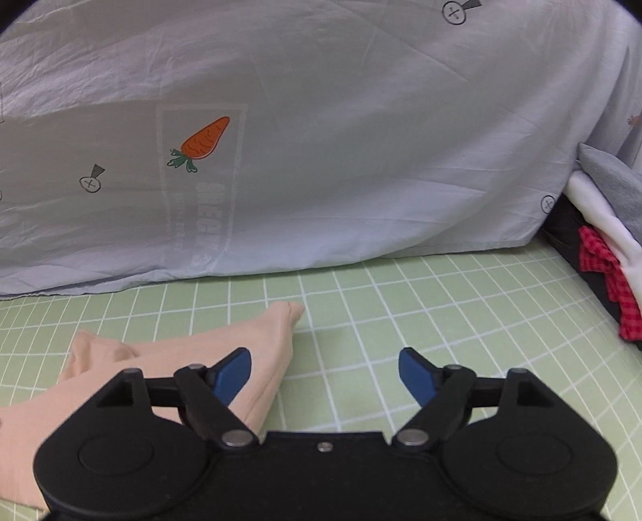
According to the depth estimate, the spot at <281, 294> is 30.2 centimeters from the camera.
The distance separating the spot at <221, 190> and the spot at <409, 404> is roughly 26.0 centimeters.
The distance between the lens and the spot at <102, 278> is 29.6 centimeters.
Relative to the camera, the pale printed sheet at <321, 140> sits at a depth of 25.7 centimeters.
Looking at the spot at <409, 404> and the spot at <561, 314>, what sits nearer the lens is the spot at <409, 404>.
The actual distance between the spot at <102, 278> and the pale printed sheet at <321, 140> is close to 30.5 centimeters.
